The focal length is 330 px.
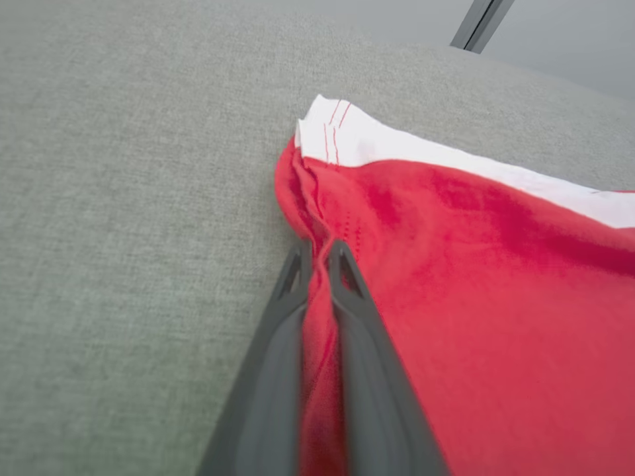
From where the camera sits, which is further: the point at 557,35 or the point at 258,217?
the point at 557,35

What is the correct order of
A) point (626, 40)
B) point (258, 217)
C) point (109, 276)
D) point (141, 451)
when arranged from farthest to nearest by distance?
point (626, 40) > point (258, 217) > point (109, 276) > point (141, 451)

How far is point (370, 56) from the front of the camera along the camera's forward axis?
0.769 feet

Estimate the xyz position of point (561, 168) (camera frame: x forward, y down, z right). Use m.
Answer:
(0.196, -0.044, 0.154)

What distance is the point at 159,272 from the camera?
117 millimetres

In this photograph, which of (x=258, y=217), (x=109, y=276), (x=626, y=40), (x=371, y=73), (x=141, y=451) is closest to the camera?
(x=141, y=451)

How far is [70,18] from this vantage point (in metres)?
0.195

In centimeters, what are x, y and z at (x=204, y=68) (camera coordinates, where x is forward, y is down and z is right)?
(18.6, -9.8, -6.5)

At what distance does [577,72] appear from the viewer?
582mm

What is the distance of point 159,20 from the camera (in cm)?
21.1

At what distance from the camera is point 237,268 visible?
0.404 feet

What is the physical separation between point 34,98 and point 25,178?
0.169ft

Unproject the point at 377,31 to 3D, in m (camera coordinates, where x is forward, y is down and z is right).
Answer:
(0.265, -0.175, 0.050)

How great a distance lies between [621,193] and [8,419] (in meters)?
0.295

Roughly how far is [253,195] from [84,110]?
9.2 centimetres

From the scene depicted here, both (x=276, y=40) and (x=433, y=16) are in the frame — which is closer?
(x=276, y=40)

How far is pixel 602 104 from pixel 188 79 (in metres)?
0.341

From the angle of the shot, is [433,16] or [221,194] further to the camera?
[433,16]

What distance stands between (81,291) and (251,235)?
0.060 m

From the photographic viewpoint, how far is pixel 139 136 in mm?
148

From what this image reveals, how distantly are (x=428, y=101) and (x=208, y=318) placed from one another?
18.9 cm

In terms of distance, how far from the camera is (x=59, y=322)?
103 mm

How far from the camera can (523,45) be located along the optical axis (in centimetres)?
55.8
